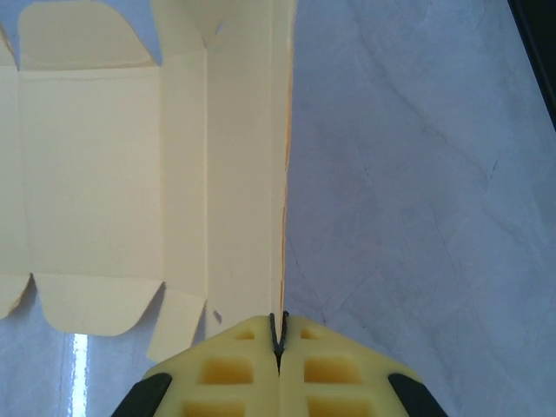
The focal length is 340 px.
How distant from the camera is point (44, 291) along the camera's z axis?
22.4 centimetres

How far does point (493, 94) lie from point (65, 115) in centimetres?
35.3

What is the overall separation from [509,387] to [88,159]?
13.03 inches

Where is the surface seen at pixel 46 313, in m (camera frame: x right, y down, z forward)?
(-0.153, 0.070, 0.227)

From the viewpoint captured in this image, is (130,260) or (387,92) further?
(387,92)

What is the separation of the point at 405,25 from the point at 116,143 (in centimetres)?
29.2

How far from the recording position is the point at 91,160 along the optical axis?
0.692 ft

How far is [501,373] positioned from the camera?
249 mm

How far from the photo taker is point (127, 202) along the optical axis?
212 mm

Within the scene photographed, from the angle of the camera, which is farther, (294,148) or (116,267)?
(294,148)

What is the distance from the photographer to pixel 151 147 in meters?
0.209

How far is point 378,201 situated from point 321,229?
5.4cm

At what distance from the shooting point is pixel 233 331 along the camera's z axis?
80mm

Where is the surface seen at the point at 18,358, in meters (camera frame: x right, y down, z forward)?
(-0.175, 0.102, 0.232)

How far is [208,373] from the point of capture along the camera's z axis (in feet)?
0.224

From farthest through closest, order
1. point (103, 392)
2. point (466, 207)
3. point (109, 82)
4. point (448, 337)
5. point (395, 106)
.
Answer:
point (395, 106) → point (466, 207) → point (448, 337) → point (103, 392) → point (109, 82)

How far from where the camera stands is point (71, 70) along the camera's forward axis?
8.22 inches
